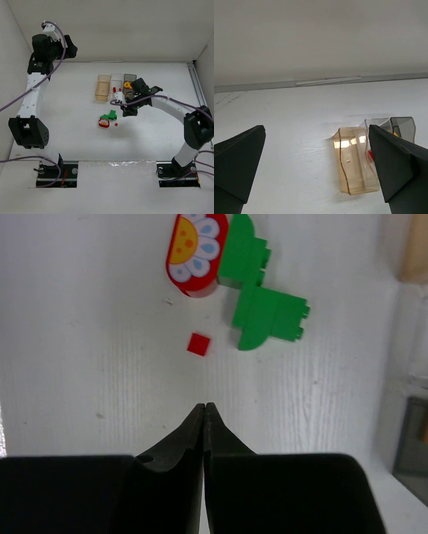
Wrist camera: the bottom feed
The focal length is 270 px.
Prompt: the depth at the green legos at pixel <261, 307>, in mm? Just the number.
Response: 188

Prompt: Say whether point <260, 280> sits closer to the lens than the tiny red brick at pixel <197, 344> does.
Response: Yep.

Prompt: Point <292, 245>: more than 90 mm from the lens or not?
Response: Yep.

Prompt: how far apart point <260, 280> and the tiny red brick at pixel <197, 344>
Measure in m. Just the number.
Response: 0.071

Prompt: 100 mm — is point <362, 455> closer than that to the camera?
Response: Nope.

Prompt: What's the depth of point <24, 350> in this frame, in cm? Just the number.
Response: 23.7

